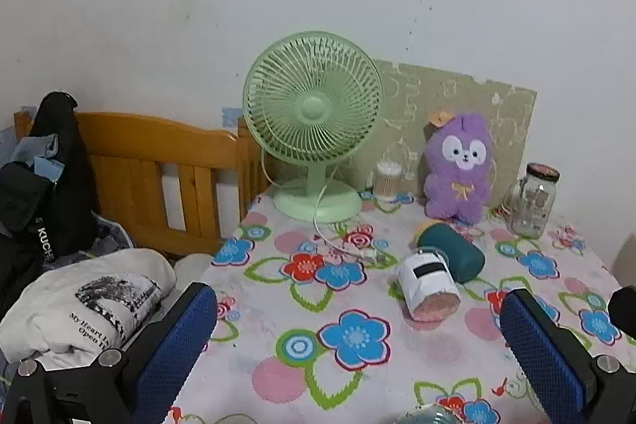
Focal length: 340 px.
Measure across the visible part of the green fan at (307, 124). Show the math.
Physical size ≈ 19.8 cm
Edge pixels: (244, 112), (367, 136)
Apparent size = sqrt((367 - 244)^2 + (136 - 112)^2) = 125 px
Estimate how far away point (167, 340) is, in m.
0.075
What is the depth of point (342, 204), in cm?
64.0
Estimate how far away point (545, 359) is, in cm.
7.4
